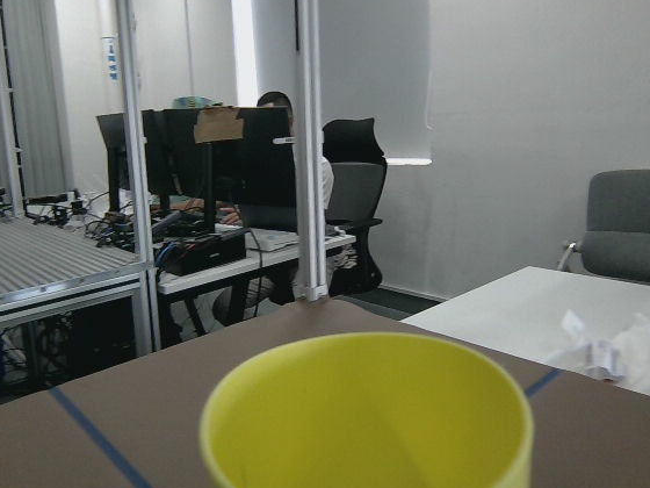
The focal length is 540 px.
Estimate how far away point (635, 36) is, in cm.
188.9
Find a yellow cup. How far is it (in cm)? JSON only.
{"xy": [362, 413], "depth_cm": 15.2}
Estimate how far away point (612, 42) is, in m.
1.949
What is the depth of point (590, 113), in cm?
202.9
